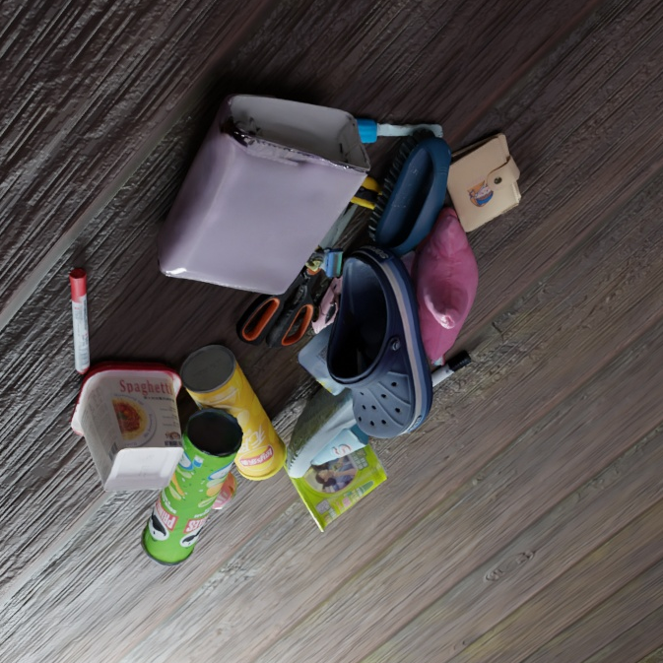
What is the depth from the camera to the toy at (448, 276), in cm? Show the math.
Edges: (448, 207), (432, 364)
Physical size across the line of sight ≈ 17.6 cm
Apparent size = √((448 - 432)² + (364 - 207)²) = 158 px
Focal length ≈ 900 px
Distance from the camera = focal length × physical size / apparent size = 900 × 17.6 / 158 = 100.3 cm
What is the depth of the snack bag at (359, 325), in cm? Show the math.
Edges: (377, 247), (377, 399)
Physical size across the line of sight ≈ 18.3 cm
Apparent size = 399 - 247 = 152 px
Distance from the camera = focal length × physical size / apparent size = 900 × 18.3 / 152 = 108.4 cm
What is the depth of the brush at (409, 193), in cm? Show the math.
Edges: (439, 136), (386, 250)
Physical size across the line of sight ≈ 13.5 cm
Apparent size = √((439 - 386)² + (250 - 136)²) = 126 px
Distance from the camera = focal length × physical size / apparent size = 900 × 13.5 / 126 = 96.4 cm
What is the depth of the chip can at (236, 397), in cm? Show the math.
Edges: (197, 349), (269, 477)
Physical size across the line of sight ≈ 18.6 cm
Apparent size = √((269 - 197)² + (477 - 349)²) = 147 px
Distance from the camera = focal length × physical size / apparent size = 900 × 18.6 / 147 = 113.9 cm
